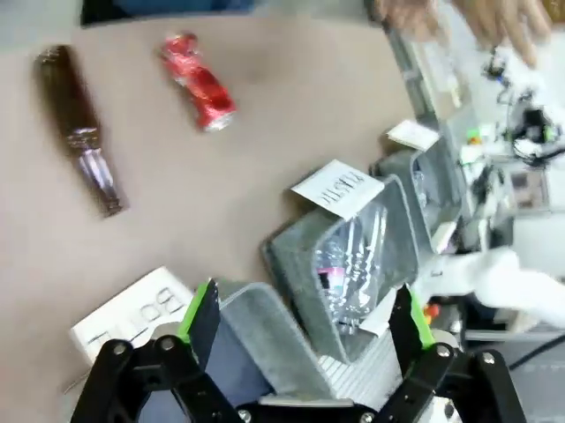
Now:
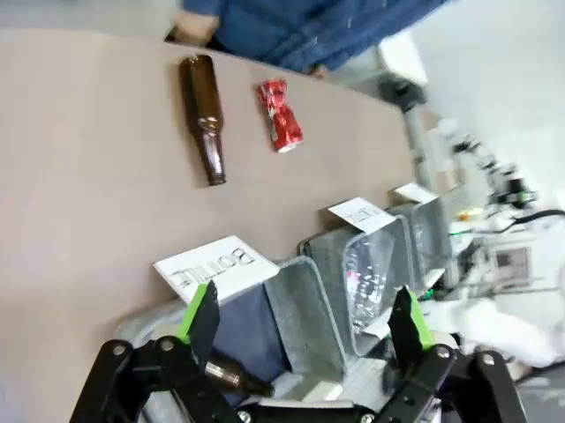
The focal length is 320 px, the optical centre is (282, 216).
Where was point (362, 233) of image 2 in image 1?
[340, 219]
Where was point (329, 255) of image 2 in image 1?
[296, 261]
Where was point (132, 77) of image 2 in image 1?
out of view
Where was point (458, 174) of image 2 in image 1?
[463, 92]
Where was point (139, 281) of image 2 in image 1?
[60, 351]
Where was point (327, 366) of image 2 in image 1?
[312, 388]
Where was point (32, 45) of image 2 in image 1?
out of view
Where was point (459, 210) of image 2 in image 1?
[468, 131]
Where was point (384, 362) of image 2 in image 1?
hidden
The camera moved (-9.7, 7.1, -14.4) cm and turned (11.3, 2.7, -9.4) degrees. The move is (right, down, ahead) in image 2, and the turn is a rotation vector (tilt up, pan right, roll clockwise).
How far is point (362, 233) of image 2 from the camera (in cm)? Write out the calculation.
Match in image 1: (340, 219)
Lens distortion: small
Corrected for the turn = (340, 219) rotated by (-11.3, -2.7, 9.4) degrees = (319, 291)
Shift in y = 291 - 233 = 58 px
Pixels from centre = 291 - 216 = 75 px
Depth = (focal length · move down - pixels from centre · move ahead) / shift = (320 · 7.1 - 75 · (-14.4)) / 58 = (2272 - (-1080)) / 58 = 3352 / 58 = 57.8 cm
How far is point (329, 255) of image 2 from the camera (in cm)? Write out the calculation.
Match in image 1: (296, 261)
Lens distortion: small
Corrected for the turn = (296, 261) rotated by (-11.3, -2.7, 9.4) degrees = (268, 328)
Shift in y = 328 - 255 = 73 px
Pixels from centre = 328 - 216 = 112 px
Depth = (focal length · move down - pixels from centre · move ahead) / shift = (320 · 7.1 - 112 · (-14.4)) / 73 = (2272 - (-1612.8)) / 73 = 3884.8 / 73 = 53.2 cm
